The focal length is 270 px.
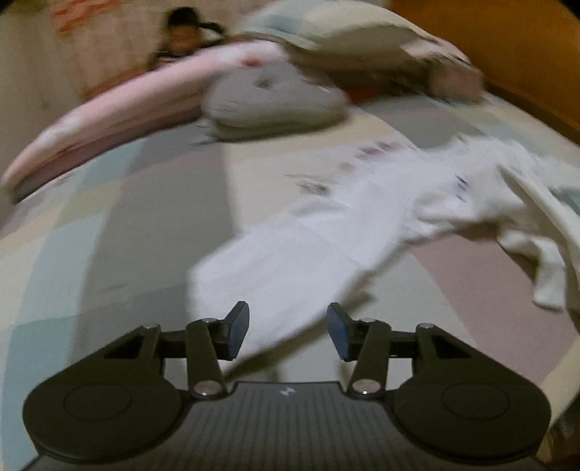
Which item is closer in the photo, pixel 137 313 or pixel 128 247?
pixel 137 313

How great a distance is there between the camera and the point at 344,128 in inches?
20.41

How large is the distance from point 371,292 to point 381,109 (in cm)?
54.1

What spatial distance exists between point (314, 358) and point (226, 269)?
5.03 inches

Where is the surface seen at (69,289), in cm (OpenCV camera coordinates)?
(-31.5, 6.6, 29.3)

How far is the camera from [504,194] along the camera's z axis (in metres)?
0.224

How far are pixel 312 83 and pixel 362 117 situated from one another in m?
0.144

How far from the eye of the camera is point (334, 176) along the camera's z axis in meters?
0.392

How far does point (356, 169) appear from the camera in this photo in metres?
0.402

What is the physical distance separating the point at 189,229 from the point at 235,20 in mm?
2270

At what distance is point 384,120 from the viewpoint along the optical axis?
0.535 m

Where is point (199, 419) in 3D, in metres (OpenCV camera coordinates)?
(-0.020, 0.040, 0.049)

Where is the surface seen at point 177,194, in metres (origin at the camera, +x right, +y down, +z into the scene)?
(-0.179, -0.079, 0.409)

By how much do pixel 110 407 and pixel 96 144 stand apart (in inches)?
35.81

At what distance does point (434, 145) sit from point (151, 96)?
72.5cm

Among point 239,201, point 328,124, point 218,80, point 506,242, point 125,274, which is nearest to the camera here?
point 506,242

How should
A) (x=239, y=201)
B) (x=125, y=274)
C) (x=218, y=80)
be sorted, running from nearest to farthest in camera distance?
1. (x=125, y=274)
2. (x=239, y=201)
3. (x=218, y=80)

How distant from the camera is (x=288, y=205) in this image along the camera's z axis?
1.150 ft

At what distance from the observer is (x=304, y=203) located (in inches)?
13.51

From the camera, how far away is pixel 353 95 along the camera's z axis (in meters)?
0.663

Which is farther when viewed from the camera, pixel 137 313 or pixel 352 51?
pixel 352 51

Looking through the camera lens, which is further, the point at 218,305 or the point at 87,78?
the point at 87,78

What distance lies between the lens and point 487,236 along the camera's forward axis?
26.8 cm
